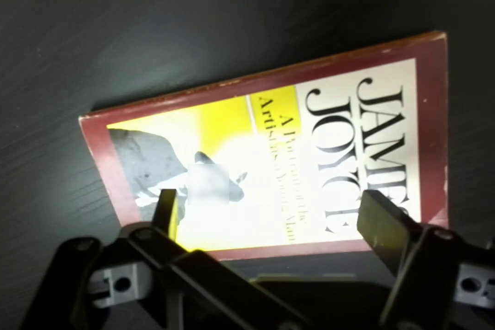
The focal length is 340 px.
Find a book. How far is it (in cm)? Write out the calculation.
Position in the image: (268, 143)
Edges: (114, 208), (446, 129)
Size in the image = √((446 - 114)² + (208 - 129)²) = 341 px
Actual size ≈ 18.8 cm
Depth = focal length · actual size / size in the image = 340 · 18.8 / 341 = 18.7 cm
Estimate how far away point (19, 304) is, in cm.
30.8
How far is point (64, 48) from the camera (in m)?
0.188
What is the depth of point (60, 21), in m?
0.182
